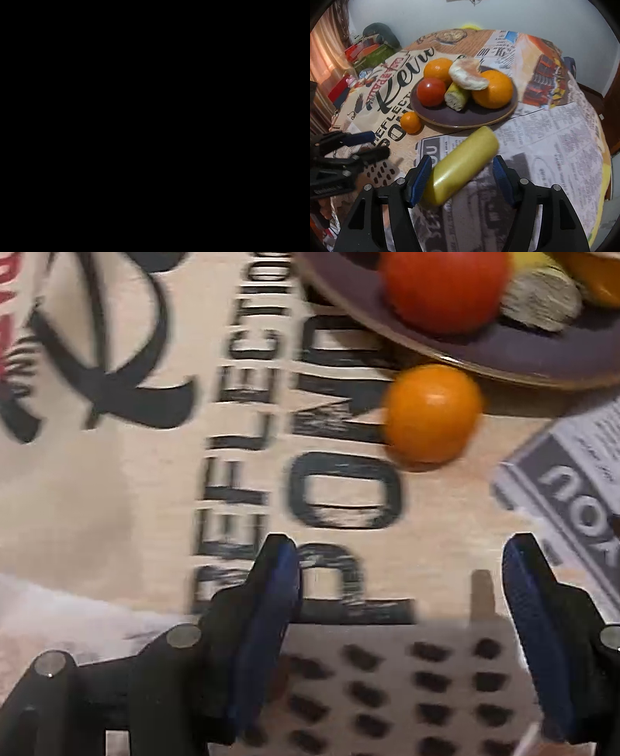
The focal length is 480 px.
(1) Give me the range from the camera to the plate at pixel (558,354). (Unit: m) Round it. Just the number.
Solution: 0.17
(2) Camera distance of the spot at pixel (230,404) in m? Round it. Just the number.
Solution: 0.17
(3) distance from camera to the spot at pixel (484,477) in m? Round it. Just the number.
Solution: 0.16
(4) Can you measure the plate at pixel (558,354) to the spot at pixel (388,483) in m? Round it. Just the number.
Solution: 0.09
